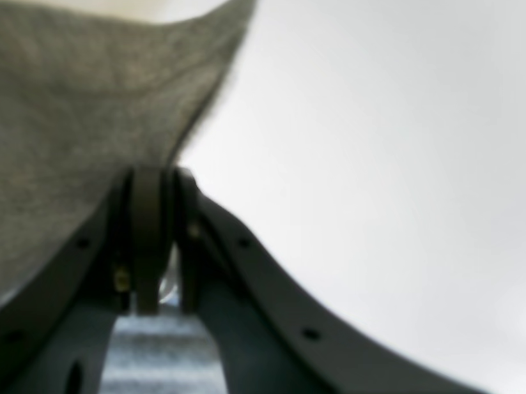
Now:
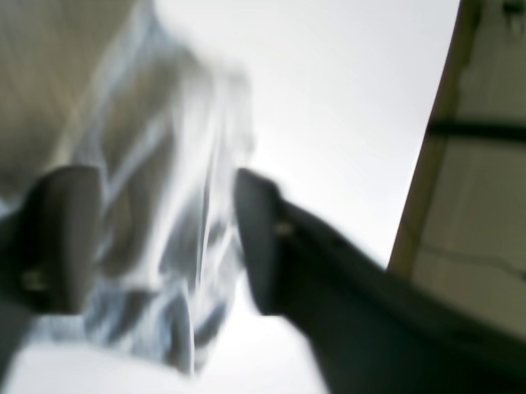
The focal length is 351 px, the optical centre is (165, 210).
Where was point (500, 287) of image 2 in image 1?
out of view
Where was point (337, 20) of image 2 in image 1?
[496, 284]
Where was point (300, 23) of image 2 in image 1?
[455, 284]
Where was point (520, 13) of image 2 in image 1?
out of view
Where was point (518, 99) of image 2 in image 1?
out of view
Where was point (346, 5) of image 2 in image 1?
[509, 271]
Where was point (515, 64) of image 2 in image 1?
out of view
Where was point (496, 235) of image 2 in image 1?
out of view
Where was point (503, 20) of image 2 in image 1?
out of view
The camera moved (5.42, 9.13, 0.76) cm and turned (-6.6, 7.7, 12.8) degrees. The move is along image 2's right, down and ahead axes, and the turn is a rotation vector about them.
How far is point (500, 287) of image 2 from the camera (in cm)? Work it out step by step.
In image 1: out of view, so can't triangulate
Depth ≈ 100.4 cm
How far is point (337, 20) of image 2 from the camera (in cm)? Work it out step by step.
In image 1: (496, 284)
Lens distortion: small
With the camera's turn undone = (496, 284) rotated by (6.6, -7.7, -12.8) degrees = (418, 176)
Shift in y = 176 - 20 = 156 px
Pixels from centre = 176 - 210 = -34 px
Depth = (focal length · move down - pixels from centre · move ahead) / shift = (351 · 9.13 - (-34) · 0.76) / 156 = (3204.63 - (-25.84)) / 156 = 3230.47 / 156 = 20.7 cm
